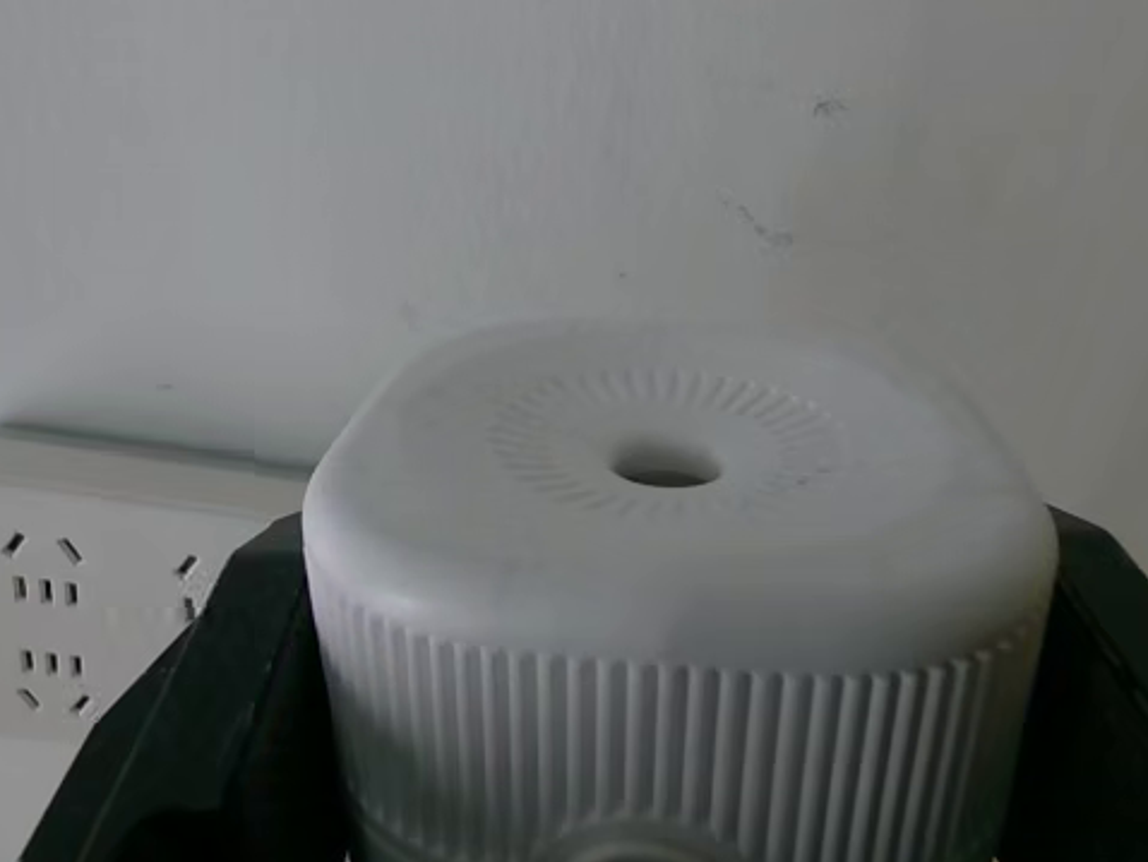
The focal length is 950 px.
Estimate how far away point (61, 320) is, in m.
0.219
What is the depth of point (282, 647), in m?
0.067
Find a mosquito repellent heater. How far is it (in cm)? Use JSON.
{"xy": [683, 606], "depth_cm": 5.8}
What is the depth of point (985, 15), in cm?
17.7
